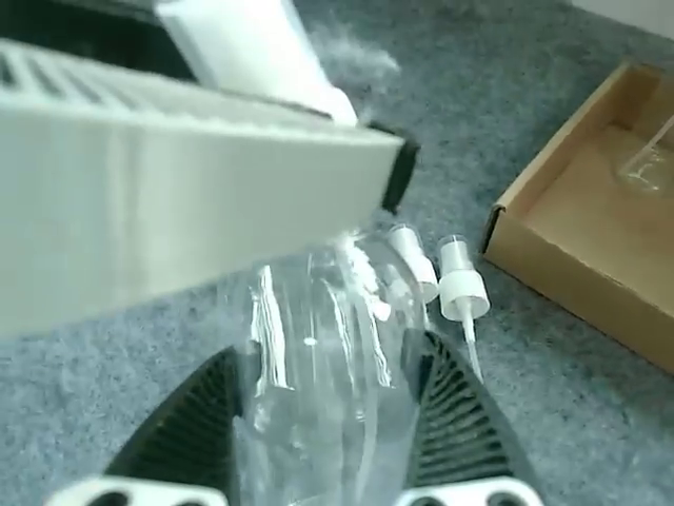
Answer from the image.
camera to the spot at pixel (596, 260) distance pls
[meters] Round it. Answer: Around 0.25 m
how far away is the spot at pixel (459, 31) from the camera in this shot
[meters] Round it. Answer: Around 0.40 m
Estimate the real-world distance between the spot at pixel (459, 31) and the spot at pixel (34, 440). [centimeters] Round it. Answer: Around 40 cm
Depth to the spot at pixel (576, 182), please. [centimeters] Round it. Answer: Around 29 cm
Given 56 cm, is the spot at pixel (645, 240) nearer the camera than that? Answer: Yes
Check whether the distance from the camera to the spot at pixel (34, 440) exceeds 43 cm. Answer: No
